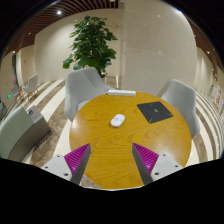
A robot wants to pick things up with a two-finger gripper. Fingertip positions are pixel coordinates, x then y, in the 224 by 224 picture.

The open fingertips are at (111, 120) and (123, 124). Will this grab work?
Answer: Yes

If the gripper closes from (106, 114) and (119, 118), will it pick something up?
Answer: No

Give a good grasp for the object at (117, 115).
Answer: [[111, 118], [124, 124]]

